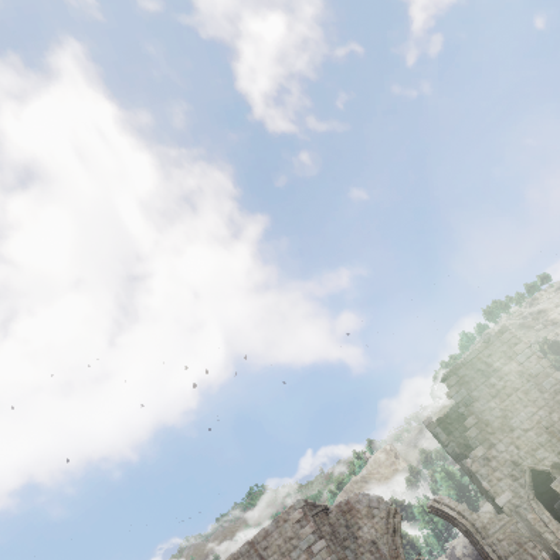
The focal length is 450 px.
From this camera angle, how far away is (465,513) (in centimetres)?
1746

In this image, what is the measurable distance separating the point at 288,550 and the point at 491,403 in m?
11.6

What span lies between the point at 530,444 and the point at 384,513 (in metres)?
7.17

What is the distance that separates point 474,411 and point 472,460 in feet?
7.28

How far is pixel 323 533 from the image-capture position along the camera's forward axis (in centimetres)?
1935

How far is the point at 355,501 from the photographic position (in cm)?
1973

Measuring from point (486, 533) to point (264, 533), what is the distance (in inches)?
398

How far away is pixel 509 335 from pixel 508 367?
168 centimetres

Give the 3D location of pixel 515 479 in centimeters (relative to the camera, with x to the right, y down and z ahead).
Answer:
(1006, 855, 1729)

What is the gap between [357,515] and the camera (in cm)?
1933

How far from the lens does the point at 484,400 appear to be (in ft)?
64.2

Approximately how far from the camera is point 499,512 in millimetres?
19994

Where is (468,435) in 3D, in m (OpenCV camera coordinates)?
(8.62, 7.14, 18.98)

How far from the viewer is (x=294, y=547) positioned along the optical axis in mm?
19444

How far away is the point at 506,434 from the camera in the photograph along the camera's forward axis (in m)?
18.4

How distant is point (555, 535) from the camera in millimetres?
15601

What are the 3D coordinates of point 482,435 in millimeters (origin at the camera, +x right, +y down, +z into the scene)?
(9204, 7094, 18774)
